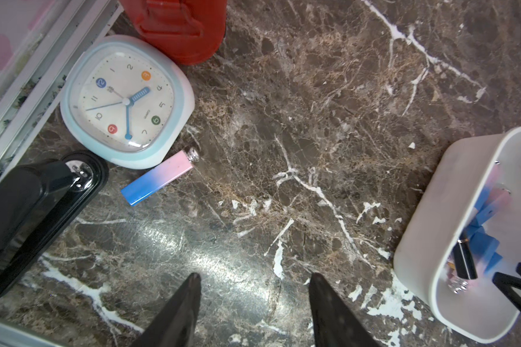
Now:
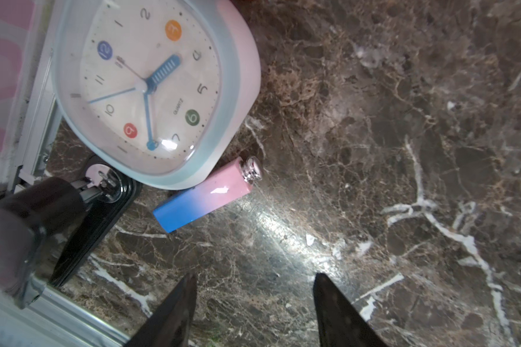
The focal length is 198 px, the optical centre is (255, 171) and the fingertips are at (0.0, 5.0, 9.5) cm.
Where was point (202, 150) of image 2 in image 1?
[161, 139]
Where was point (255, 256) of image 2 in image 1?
[199, 224]
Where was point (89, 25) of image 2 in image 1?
[92, 69]
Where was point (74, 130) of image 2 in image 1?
[70, 128]
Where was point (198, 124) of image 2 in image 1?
[159, 124]
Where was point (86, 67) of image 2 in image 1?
[85, 91]
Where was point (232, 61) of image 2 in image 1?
[179, 91]
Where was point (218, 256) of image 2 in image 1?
[170, 230]
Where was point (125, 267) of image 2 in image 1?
[81, 260]
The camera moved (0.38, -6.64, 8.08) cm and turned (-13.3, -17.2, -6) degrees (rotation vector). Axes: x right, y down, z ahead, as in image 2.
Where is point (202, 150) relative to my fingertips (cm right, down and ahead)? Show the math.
In image 1: (161, 139)
Lens distortion: small
Without the rotation = (161, 139) rotated by (13.3, 17.2, 6) degrees = (229, 87)
Shift in y = 87 - 150 = -63 px
Pixels from centre = 87 - 171 = -84 px
Depth = (focal length × move down - pixels from centre × move ahead) / shift = (198 × (-6.64) - (-84) × 8.08) / (-63) = (-1314.72 - (-678.72)) / (-63) = -636 / (-63) = 10.1 cm
Right of the camera = (x - centre x) × depth / focal length = (202 - 255) × 10.1 / 198 = -2.7 cm
Down from the camera = (y - centre y) × depth / focal length = (150 - 171) × 10.1 / 198 = -1.1 cm
From the fingertips = (right, down, depth) - fingertips = (-2.7, -1.1, 10.1) - (0.0, 5.0, 9.5) = (-2.7, -6.1, 0.6) cm
Is that point where the fingertips would close? no
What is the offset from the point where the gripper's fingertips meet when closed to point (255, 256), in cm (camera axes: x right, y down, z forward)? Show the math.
In image 1: (199, 224)
Lens distortion: small
Without the rotation = (199, 224) rotated by (13.3, 17.2, 6) degrees = (258, 173)
Shift in y = 173 - 256 = -83 px
Pixels from centre = 173 - 171 = 2 px
Depth = (focal length × move down - pixels from centre × move ahead) / shift = (198 × (-6.64) - 2 × 8.08) / (-83) = (-1314.72 - 16.16) / (-83) = -1330.88 / (-83) = 16.0 cm
Right of the camera ≈ 0.0 cm
Down from the camera ≈ 6.5 cm
From the fingertips = (right, down, depth) - fingertips = (0.0, 6.5, 16.0) - (0.0, 5.0, 9.5) = (0.0, 1.5, 6.5) cm
Is that point where the fingertips would close? no
